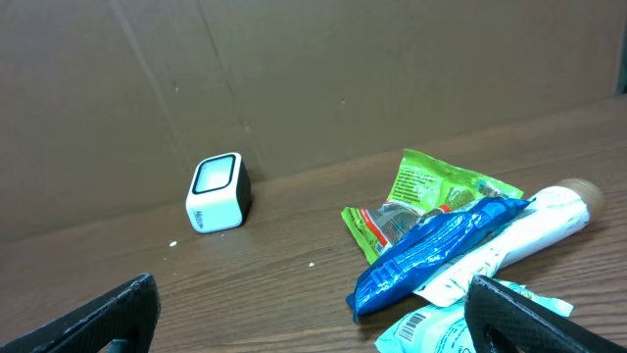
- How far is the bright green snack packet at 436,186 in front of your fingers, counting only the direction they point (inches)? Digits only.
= 10.8
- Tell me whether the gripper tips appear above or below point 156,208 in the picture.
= below
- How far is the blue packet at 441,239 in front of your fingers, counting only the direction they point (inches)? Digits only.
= 6.5
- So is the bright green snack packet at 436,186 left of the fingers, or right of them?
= right
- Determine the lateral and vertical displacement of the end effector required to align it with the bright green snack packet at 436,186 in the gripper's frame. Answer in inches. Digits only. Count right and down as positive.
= (5.9, 4.0)
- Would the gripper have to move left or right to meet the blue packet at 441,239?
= right
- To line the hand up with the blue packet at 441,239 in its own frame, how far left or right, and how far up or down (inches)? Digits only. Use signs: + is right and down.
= (4.6, 4.0)
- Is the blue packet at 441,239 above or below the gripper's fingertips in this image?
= above
